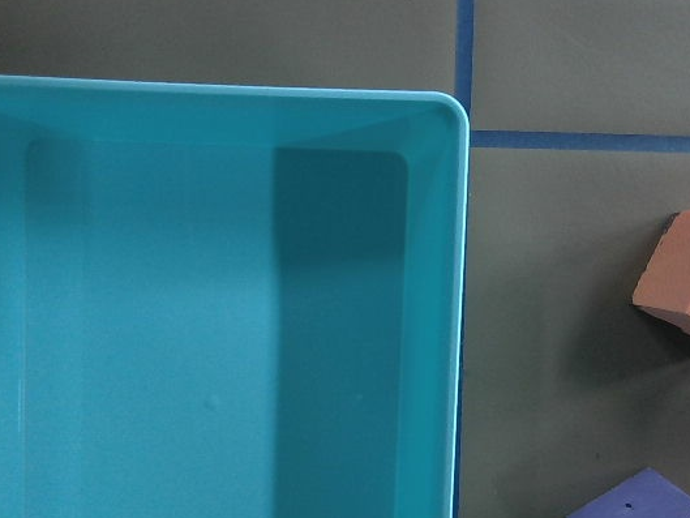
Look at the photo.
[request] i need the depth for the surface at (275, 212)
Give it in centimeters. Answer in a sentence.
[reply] The z-distance from the camera to the surface at (275, 212) is 35.3 centimeters.
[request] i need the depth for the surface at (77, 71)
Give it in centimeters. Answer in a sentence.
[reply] The z-distance from the camera to the surface at (77, 71) is 34.7 centimeters.
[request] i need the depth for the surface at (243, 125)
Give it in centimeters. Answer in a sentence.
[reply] The z-distance from the camera to the surface at (243, 125) is 30.5 centimeters.
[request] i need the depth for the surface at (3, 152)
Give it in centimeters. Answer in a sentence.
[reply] The z-distance from the camera to the surface at (3, 152) is 34.1 centimeters.
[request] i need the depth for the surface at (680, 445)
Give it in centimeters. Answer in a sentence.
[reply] The z-distance from the camera to the surface at (680, 445) is 36.9 centimeters.
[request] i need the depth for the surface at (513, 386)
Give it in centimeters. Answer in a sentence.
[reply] The z-distance from the camera to the surface at (513, 386) is 36.4 centimeters.
